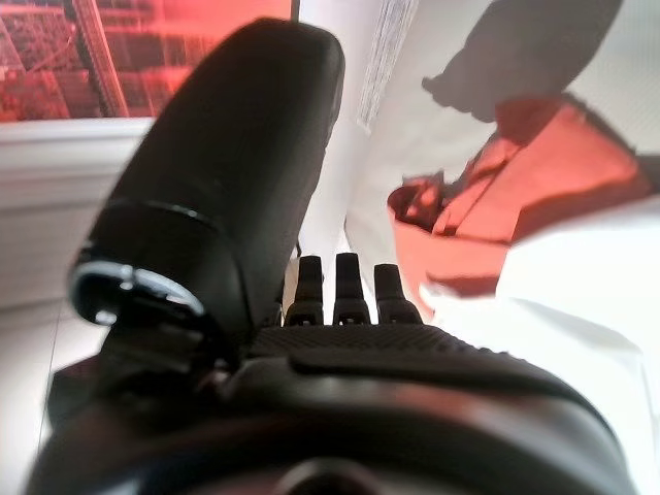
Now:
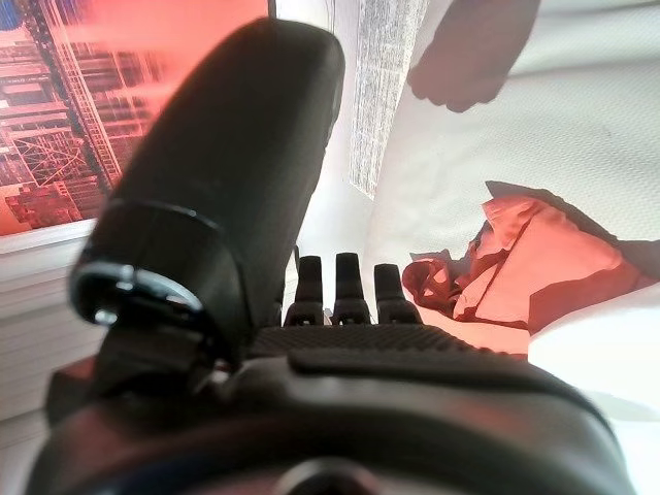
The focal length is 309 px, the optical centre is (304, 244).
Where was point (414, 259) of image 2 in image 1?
[405, 181]
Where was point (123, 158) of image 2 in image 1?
[118, 57]
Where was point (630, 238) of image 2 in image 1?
[654, 150]
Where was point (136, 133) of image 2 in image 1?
[134, 28]
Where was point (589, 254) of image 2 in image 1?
[600, 160]
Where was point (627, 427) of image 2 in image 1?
[595, 352]
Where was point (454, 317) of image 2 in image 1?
[432, 234]
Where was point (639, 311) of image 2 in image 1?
[646, 218]
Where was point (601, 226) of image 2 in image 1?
[623, 133]
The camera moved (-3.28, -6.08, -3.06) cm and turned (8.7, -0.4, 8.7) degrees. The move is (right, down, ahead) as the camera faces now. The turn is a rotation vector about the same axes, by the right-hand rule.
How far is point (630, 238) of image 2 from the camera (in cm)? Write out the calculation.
Same point in image 1: (654, 150)
Lens distortion: small
With the camera's turn undone = (654, 150) rotated by (-8.7, 0.4, -8.7) degrees = (629, 149)
Disparity in y = 149 − 238 = -89 px
Pixels from centre = 149 − 244 = -95 px
Depth = (focal length × move down − pixels from centre × move ahead) ÷ disparity = (309 × (-6.08) − (-95) × (-3.06)) ÷ (-89) = (-1878.72 − 290.7) ÷ (-89) = -2169.42 ÷ (-89) = 24.4 cm
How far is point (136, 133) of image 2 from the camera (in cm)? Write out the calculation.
Same point in image 1: (134, 28)
Lens distortion: small
With the camera's turn undone = (134, 28) rotated by (-8.7, 0.4, -8.7) degrees = (126, 117)
Disparity in y = 117 − 133 = -16 px
Pixels from centre = 117 − 244 = -127 px
Depth = (focal length × move down − pixels from centre × move ahead) ÷ disparity = (309 × (-6.08) − (-127) × (-3.06)) ÷ (-16) = (-1878.72 − 388.62) ÷ (-16) = -2267.34 ÷ (-16) = 141.7 cm
